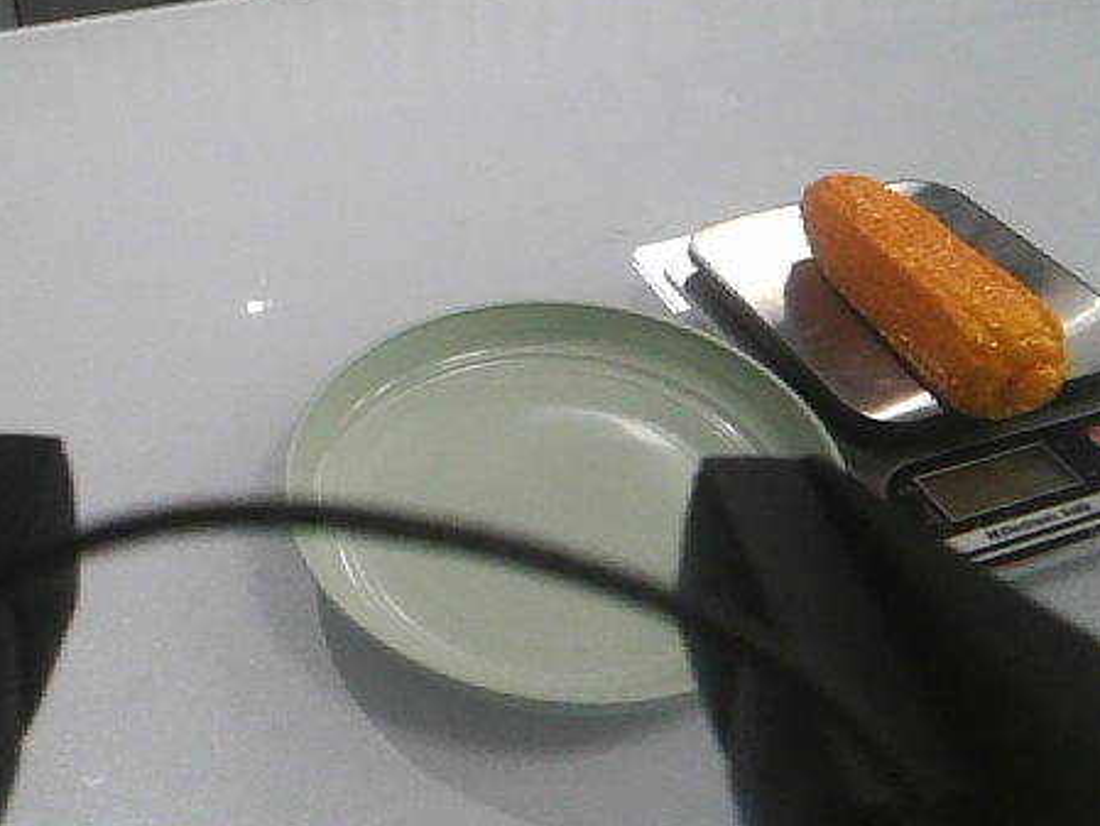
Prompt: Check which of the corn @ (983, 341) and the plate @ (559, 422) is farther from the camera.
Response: the plate

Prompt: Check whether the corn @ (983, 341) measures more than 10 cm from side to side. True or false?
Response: false

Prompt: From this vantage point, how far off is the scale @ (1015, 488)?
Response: roughly 42.2 cm

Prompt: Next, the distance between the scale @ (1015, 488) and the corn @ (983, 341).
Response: roughly 5.4 cm

